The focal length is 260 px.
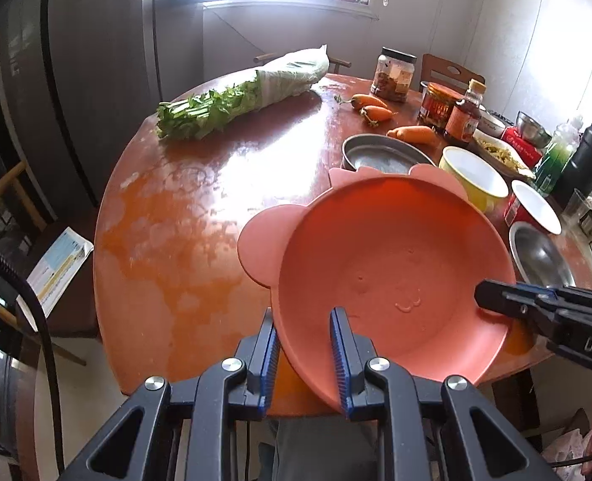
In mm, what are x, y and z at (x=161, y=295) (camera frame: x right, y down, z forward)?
(-110, 44, 187)

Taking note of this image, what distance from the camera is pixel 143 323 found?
0.555ft

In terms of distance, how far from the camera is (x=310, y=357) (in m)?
0.103

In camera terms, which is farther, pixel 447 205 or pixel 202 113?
pixel 202 113

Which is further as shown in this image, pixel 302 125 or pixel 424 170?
pixel 302 125

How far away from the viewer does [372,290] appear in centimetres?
14.0

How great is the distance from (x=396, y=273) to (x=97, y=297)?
0.241m

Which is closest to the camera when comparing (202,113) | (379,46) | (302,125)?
(202,113)

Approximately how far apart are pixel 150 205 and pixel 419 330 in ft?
0.900

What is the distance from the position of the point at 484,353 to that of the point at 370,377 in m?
0.089

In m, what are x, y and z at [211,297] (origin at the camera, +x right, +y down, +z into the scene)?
(-0.066, 0.044, 0.191)

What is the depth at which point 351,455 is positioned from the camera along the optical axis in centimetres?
25.8

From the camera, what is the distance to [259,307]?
0.190 meters

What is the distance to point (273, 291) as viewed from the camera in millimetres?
110

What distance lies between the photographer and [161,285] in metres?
0.192

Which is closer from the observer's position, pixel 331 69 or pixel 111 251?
pixel 111 251

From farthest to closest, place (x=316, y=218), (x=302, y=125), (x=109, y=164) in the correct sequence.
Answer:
(x=109, y=164) > (x=302, y=125) > (x=316, y=218)

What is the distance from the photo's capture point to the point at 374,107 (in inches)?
16.37

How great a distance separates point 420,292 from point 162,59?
103.8 centimetres

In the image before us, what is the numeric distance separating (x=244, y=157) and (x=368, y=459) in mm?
453

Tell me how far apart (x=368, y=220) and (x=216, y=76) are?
56.63 inches

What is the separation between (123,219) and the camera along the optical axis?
0.234m

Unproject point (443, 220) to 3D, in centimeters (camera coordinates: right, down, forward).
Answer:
(9.7, -1.4, 15.1)
